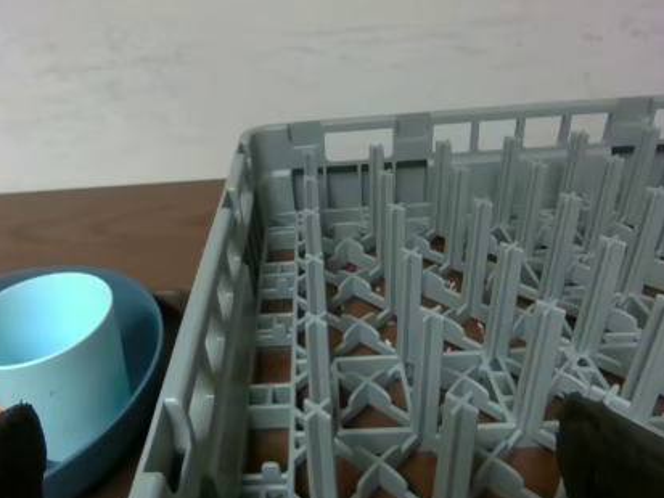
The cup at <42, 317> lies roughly 24.3 centimeters from the fingertips.
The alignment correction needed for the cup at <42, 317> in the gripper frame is 14.1 centimeters to the left and 8.2 centimeters down.
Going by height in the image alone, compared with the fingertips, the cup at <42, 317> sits higher.
